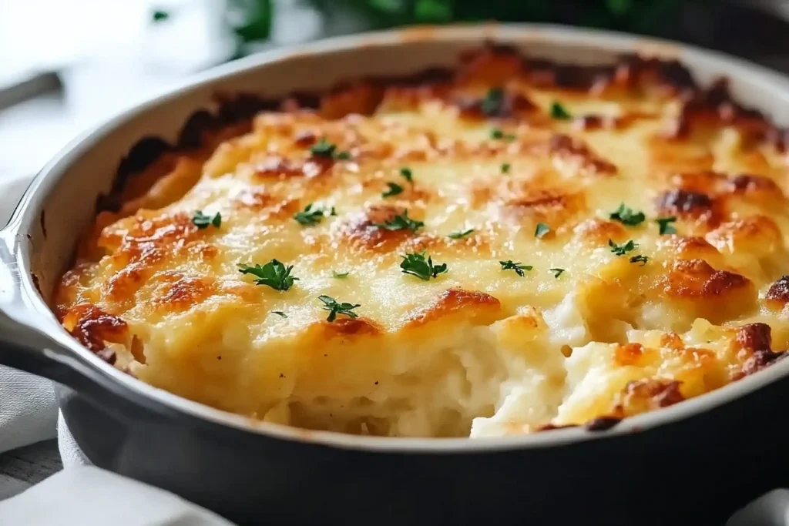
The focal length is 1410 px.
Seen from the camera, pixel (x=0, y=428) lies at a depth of 41.9 centimetres.
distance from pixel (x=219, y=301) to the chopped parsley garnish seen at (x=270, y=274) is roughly 2.1 centimetres
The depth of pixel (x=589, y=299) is 41.8 centimetres.
